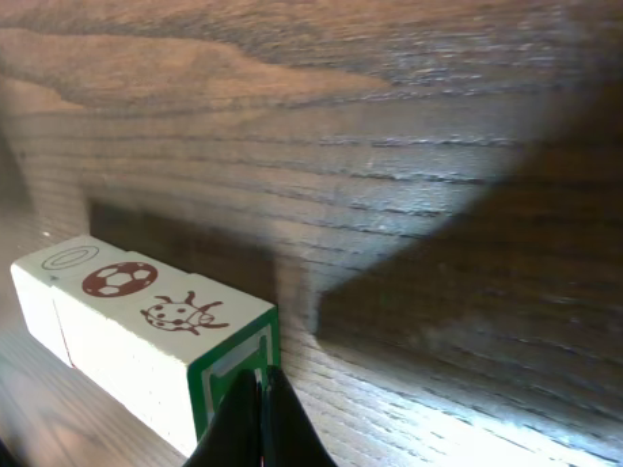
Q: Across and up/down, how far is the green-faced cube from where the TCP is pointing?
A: 0.021 metres to the left; 0.010 metres up
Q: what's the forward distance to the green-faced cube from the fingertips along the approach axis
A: 0.012 metres
